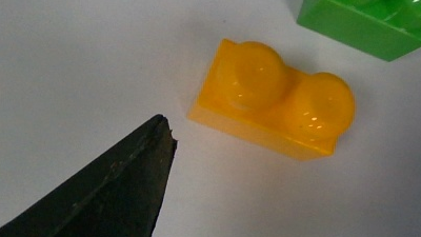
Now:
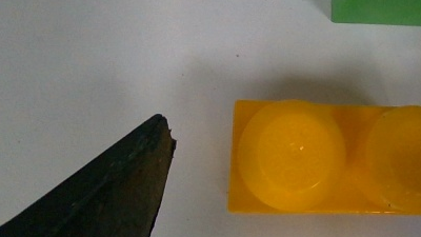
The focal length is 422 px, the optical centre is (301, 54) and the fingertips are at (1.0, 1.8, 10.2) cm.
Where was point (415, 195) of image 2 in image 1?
[319, 122]
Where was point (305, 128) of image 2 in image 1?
[267, 61]
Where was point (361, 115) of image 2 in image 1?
[299, 75]
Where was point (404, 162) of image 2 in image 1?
[318, 100]
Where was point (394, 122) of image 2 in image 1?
[319, 78]
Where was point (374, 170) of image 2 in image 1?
[297, 103]
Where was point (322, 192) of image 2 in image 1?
[264, 99]
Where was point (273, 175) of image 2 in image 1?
[239, 78]
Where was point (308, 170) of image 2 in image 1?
[261, 83]
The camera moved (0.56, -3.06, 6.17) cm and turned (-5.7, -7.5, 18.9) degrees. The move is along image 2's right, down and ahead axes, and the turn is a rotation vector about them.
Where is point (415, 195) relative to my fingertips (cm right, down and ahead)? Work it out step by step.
Match in image 1: (319, 122)
Lens distortion: small
Without the rotation = (319, 122) rotated by (5.7, 7.5, -18.9) degrees = (388, 62)
Disparity in y = 62 - 195 = -133 px
Pixels from centre = 62 - 54 = 8 px
Depth = (focal length · move down - pixels from centre · move ahead) / disparity = (422 · (-3.06) - 8 · 6.17) / (-133) = (-1291.32 - 49.36) / (-133) = -1340.68 / (-133) = 10.1 cm
Right of the camera = (x - centre x) · depth / focal length = (415 - 301) · 10.1 / 422 = 2.7 cm
Down from the camera = (y - centre y) · depth / focal length = (195 - 54) · 10.1 / 422 = 3.4 cm
Offset = (right, down, depth) - fingertips = (2.7, 3.4, 10.1) - (1.0, 1.8, 10.2) = (1.7, 1.6, -0.1) cm
Between the fingers? maybe
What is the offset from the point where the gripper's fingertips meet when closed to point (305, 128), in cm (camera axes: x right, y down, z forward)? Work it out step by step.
Match in image 1: (267, 61)
Lens distortion: small
Without the rotation = (267, 61) rotated by (5.7, 7.5, -18.9) degrees = (319, 21)
Disparity in y = 21 - 128 = -107 px
Pixels from centre = 21 - 54 = -33 px
Depth = (focal length · move down - pixels from centre · move ahead) / disparity = (422 · (-3.06) - (-33) · 6.17) / (-107) = (-1291.32 - (-203.61)) / (-107) = -1087.71 / (-107) = 10.2 cm
Right of the camera = (x - centre x) · depth / focal length = (305 - 301) · 10.2 / 422 = 0.1 cm
Down from the camera = (y - centre y) · depth / focal length = (128 - 54) · 10.2 / 422 = 1.8 cm
Offset = (right, down, depth) - fingertips = (0.1, 1.8, 10.2) - (1.0, 1.8, 10.2) = (-0.9, 0.0, 0.0) cm
Between the fingers? yes
